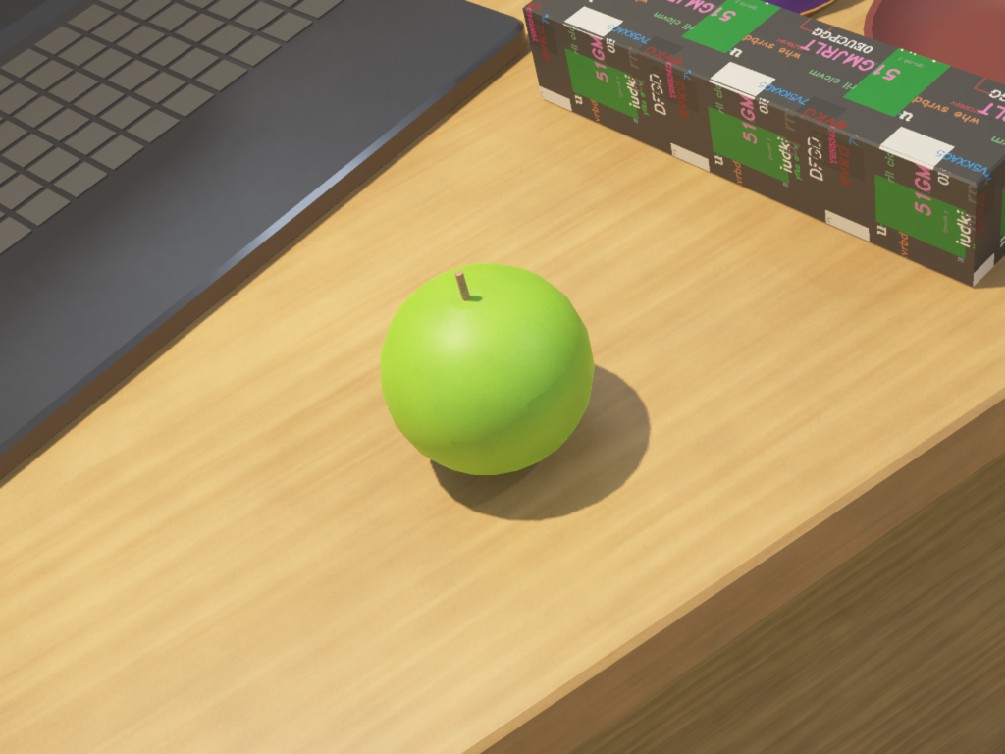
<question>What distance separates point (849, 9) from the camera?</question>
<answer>0.604 m</answer>
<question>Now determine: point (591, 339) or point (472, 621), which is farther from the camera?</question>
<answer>point (591, 339)</answer>
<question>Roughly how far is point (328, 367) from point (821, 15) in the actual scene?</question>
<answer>0.247 m</answer>
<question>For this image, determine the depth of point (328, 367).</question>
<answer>0.522 m</answer>
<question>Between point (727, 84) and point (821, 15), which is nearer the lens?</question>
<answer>point (727, 84)</answer>
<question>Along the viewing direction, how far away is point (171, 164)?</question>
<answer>0.601 m</answer>
